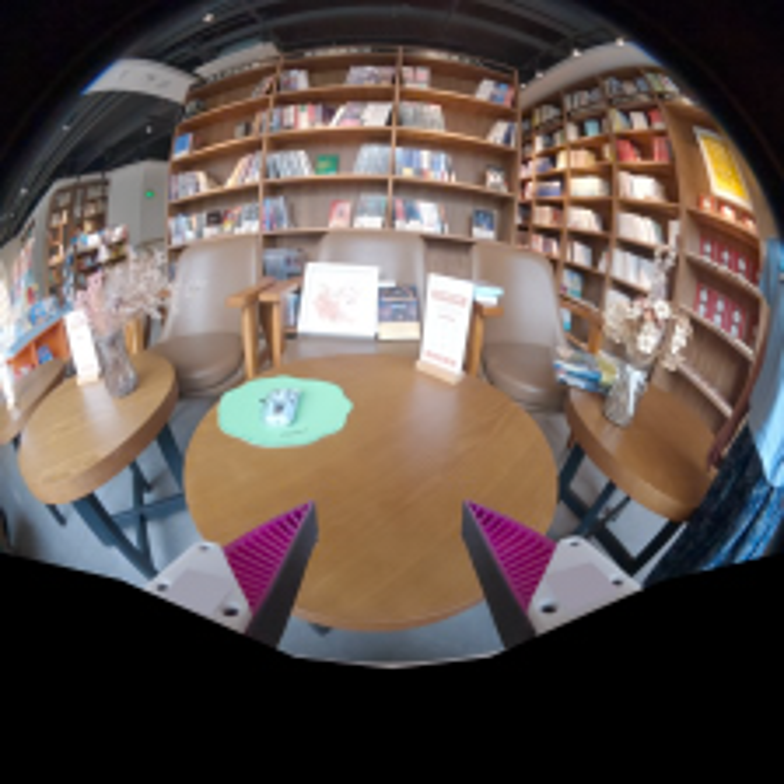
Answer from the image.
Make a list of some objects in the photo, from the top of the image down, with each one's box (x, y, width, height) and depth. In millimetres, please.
1. book: [315, 154, 25, 21]; 1702 mm
2. book: [486, 164, 22, 28]; 1694 mm
3. book: [354, 192, 34, 36]; 1798 mm
4. book: [329, 200, 25, 28]; 1965 mm
5. book: [472, 210, 25, 28]; 1926 mm
6. brown leather chair: [150, 234, 123, 162]; 1132 mm
7. brown leather chair: [472, 242, 95, 171]; 1218 mm
8. framed picture: [298, 262, 80, 78]; 1131 mm
9. white sign stand: [416, 273, 56, 112]; 600 mm
10. book: [378, 284, 42, 56]; 1145 mm
11. glass vase: [606, 364, 45, 63]; 530 mm
12. green placemat: [217, 374, 137, 74]; 530 mm

